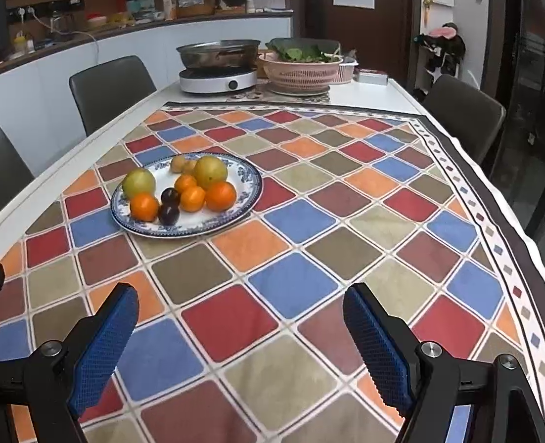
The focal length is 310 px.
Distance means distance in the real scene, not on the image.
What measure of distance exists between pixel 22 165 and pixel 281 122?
2.559ft

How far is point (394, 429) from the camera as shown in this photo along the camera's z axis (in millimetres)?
183

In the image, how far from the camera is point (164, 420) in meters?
0.188

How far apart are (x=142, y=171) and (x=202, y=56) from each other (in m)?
0.553

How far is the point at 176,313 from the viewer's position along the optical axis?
27.1 cm

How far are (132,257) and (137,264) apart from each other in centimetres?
1.3

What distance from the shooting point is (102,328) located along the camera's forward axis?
8.0 centimetres

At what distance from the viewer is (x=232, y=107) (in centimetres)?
74.0

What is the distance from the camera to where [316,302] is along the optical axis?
28.6 cm

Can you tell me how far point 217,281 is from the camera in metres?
0.304

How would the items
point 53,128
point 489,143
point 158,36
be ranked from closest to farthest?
point 489,143, point 53,128, point 158,36

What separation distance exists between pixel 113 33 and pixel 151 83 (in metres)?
0.588

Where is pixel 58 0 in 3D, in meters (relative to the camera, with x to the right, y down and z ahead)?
(-1.198, -1.262, 1.071)

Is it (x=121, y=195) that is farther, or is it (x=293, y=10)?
(x=293, y=10)

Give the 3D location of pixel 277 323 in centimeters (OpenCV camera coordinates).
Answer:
(0.6, 9.2, 26.7)

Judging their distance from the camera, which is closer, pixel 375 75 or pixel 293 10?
pixel 375 75

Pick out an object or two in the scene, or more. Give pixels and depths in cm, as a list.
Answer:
- blue-rimmed plate (246, 201): 39.2 cm

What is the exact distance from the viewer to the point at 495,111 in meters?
0.551
